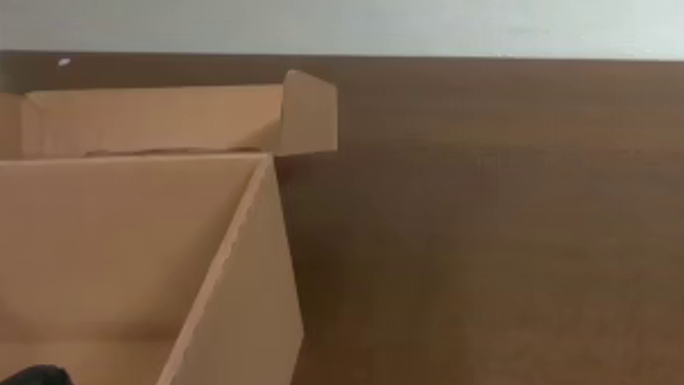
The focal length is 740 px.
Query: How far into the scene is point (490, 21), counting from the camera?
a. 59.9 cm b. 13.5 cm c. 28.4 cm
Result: a.
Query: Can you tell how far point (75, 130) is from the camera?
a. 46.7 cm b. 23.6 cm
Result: a.
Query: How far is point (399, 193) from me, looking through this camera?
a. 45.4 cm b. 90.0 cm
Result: a.
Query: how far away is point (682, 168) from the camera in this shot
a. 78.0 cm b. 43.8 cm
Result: b.
